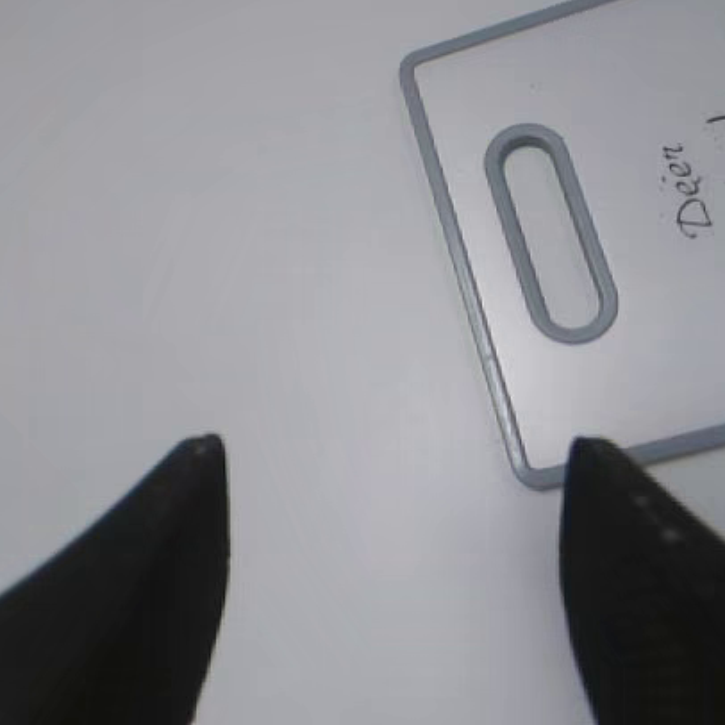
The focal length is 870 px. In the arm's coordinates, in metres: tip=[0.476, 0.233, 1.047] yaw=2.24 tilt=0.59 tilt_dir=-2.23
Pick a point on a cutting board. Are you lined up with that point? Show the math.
Cutting board: at (686, 193)
Going straight down, the gripper lands at: (482, 470)
Offset right in the picture ≈ 0.096 m
Offset up in the picture ≈ 0.124 m
Picture right, in the arm's axes = (cos(yaw), sin(yaw)) = (cos(2.24), sin(2.24)) = (-0.620, 0.784)
Picture up, in the arm's axes = (-sin(yaw), cos(yaw)) = (-0.784, -0.620)
Move = offset right × picture right + offset up × picture up = 0.096 × (-0.620, 0.784) + 0.124 × (-0.784, -0.620) = (-0.157, -0.002) m
Goal = tip + move = (0.476, 0.233) + (-0.157, -0.002) = (0.319, 0.231) m
Distance to move = √((-0.157)² + (-0.002)²) = 0.157 m
Lined up (within 0.02 m)? 0.157 ≥ 0.02, so no
